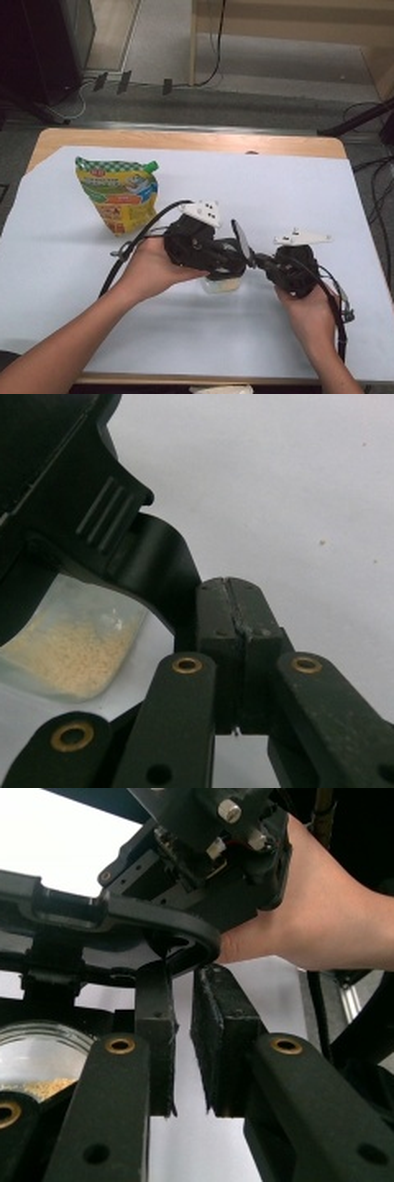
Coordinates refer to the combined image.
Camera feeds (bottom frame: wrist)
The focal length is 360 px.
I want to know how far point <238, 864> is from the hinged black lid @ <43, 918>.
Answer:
About 0.095 m.
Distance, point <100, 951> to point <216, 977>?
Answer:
About 0.032 m.
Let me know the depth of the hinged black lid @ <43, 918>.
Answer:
About 0.073 m.
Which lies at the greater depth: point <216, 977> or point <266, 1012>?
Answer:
Point <266, 1012>.
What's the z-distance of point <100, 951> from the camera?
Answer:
About 0.094 m.
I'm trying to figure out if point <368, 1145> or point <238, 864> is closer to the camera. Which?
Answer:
Point <368, 1145>.
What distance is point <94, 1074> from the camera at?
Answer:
About 0.063 m.
